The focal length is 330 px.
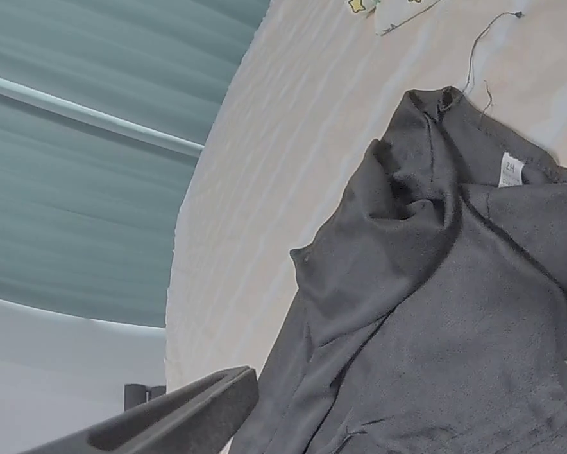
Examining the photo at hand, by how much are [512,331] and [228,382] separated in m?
0.12

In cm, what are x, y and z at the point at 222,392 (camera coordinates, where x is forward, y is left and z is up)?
(8.5, 1.8, -4.2)

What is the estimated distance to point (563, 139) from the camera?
0.12m

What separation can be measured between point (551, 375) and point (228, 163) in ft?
2.61

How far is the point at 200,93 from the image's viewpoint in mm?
1559

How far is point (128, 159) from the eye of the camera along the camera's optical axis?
5.634 ft

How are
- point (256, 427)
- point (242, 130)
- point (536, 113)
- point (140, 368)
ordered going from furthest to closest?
point (140, 368) → point (242, 130) → point (256, 427) → point (536, 113)

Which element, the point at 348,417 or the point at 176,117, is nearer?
the point at 348,417

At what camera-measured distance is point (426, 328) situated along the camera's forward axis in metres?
0.17

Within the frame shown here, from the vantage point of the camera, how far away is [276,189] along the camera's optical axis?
0.46m

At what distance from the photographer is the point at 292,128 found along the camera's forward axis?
18.19 inches

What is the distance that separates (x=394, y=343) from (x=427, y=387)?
3.6 centimetres

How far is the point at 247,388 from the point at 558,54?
212 millimetres

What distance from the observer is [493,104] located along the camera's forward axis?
0.16 m

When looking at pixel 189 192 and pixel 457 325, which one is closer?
pixel 457 325

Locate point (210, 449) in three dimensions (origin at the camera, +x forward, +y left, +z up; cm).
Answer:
(7.9, 2.2, -5.5)

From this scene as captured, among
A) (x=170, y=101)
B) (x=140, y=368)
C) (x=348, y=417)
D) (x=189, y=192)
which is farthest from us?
(x=140, y=368)

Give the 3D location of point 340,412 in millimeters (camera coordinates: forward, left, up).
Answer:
(232, -35, -139)

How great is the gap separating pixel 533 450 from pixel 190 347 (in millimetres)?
791

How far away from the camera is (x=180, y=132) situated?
1.67m

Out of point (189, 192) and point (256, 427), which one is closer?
point (256, 427)

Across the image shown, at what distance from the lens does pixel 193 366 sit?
73.4cm

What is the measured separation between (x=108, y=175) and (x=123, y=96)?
0.44 meters
